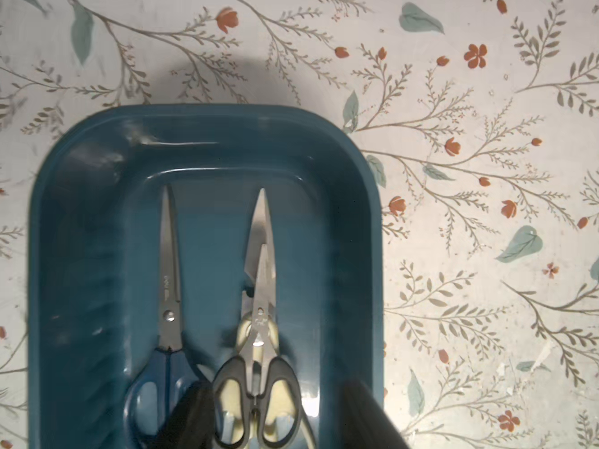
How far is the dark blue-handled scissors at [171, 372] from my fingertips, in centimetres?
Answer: 12.4 centimetres
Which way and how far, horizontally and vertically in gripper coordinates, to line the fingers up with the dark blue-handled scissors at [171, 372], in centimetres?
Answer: left: 6.4 centimetres; down: 7.9 centimetres
